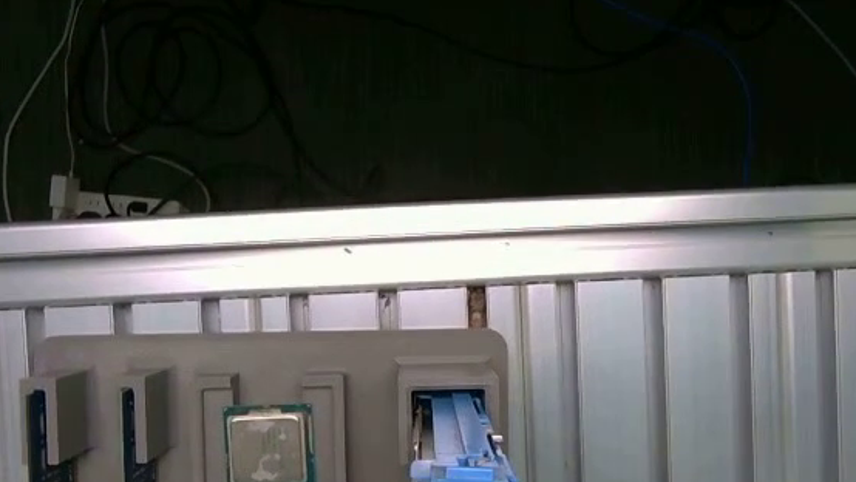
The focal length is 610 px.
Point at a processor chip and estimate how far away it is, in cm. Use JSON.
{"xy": [269, 450], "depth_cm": 25.6}
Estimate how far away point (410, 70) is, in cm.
109.0
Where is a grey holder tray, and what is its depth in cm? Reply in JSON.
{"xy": [345, 359], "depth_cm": 26.7}
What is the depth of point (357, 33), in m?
1.087
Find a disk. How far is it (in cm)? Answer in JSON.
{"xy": [455, 430], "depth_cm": 18.9}
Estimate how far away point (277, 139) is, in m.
1.091
